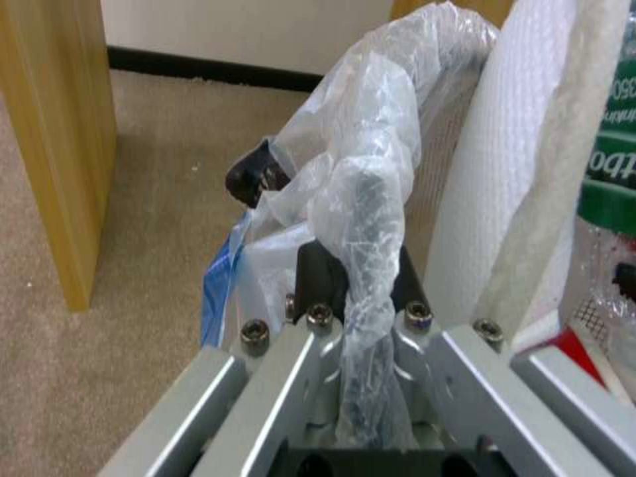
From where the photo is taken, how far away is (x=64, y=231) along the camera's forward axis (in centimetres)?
41.1

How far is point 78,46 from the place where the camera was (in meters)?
0.46

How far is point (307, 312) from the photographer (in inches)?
3.89

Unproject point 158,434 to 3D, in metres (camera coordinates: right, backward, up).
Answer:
(-0.033, -0.066, -0.030)

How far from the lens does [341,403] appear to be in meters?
0.10

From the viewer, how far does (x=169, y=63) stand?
3.017ft

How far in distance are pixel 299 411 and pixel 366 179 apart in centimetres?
6.2

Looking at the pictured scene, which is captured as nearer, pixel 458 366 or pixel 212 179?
pixel 458 366

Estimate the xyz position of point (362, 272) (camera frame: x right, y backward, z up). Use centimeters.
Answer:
(1.5, -11.1, -0.8)

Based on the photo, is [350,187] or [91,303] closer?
[350,187]

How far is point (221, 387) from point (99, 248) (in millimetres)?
579

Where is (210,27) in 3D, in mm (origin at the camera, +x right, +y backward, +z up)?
(-311, -930, 461)

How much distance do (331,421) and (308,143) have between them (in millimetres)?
116

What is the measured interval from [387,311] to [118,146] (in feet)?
2.55

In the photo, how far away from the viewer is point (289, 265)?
15.7 cm

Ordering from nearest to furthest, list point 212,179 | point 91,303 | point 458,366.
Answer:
point 458,366
point 91,303
point 212,179

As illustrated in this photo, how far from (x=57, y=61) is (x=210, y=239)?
305 mm

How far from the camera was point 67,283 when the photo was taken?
1.471 feet

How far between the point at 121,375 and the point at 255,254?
384 mm

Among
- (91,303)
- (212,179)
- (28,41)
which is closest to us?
(28,41)

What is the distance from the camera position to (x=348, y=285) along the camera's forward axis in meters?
0.11

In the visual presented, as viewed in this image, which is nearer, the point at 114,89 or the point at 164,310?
the point at 164,310

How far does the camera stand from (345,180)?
11.7 cm
